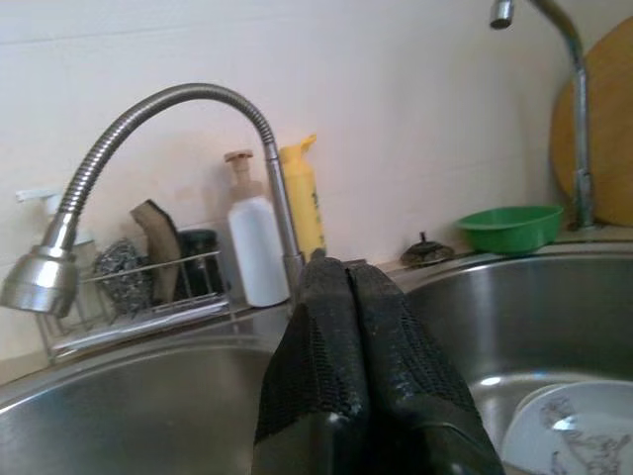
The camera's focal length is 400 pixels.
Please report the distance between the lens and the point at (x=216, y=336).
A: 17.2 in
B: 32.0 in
A
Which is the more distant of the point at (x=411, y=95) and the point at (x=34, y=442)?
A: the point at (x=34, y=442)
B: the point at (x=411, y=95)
B
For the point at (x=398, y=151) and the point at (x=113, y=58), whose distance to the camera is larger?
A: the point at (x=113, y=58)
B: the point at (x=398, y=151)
B
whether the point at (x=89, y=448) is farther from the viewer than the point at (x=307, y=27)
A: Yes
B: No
B
